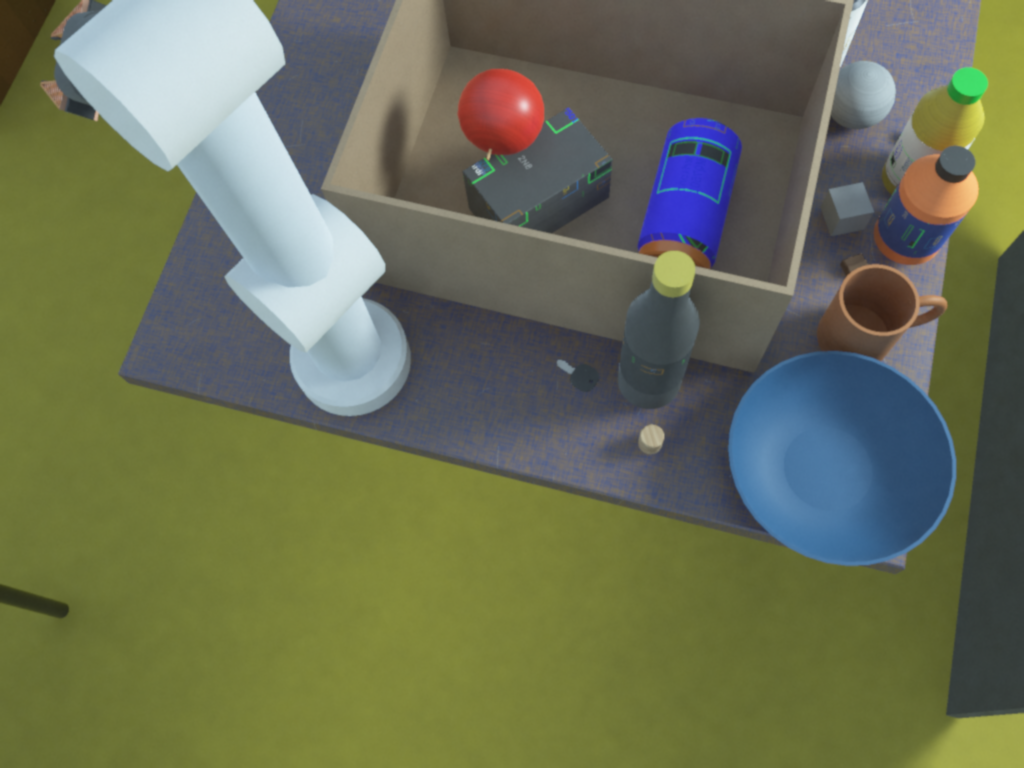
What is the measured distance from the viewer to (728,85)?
1019mm

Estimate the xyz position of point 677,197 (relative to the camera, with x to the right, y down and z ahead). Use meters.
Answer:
(0.155, -0.175, 0.922)

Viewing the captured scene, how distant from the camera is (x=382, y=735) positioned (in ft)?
5.352

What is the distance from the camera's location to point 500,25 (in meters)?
1.031

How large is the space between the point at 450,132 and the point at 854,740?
46.47 inches

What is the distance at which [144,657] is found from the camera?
1.695m

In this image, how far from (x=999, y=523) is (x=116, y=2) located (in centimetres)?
148.9

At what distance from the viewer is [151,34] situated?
0.523 m

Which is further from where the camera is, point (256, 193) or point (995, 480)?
point (995, 480)

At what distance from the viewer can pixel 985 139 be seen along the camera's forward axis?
1969 millimetres

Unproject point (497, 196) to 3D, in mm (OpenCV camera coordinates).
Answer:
(-14, -178, 934)

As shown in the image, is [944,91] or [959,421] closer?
[944,91]

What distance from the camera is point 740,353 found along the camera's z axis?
0.907 metres

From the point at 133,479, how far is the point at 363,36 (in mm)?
1047

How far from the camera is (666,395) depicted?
2.962ft

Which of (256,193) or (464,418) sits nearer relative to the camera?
(256,193)

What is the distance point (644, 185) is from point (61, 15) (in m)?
1.754
